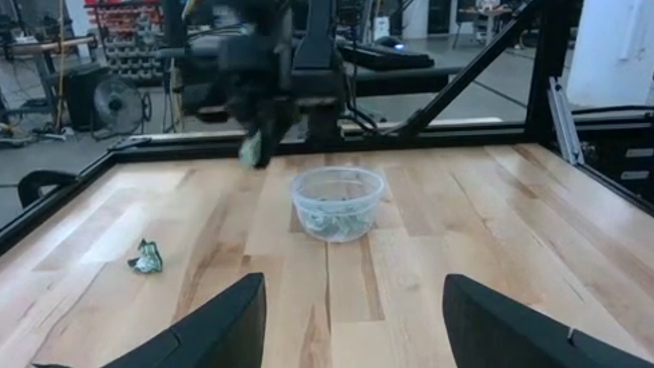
The estimated width of the round bin is 3.5 inches.
